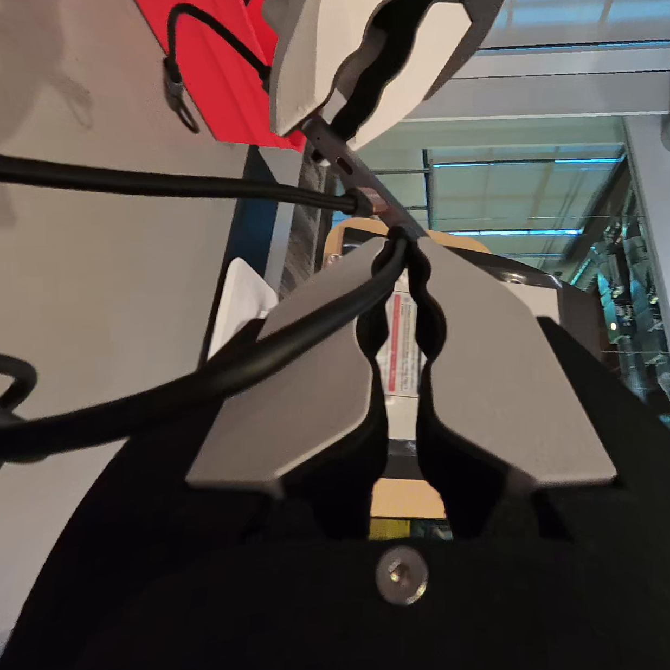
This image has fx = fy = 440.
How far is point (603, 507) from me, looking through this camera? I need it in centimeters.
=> 6.0 centimeters
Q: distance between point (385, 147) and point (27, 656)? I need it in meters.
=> 4.175 meters
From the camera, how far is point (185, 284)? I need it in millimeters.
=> 490 millimeters
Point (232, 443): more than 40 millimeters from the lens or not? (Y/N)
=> Y
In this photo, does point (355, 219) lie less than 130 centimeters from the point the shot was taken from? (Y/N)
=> Y
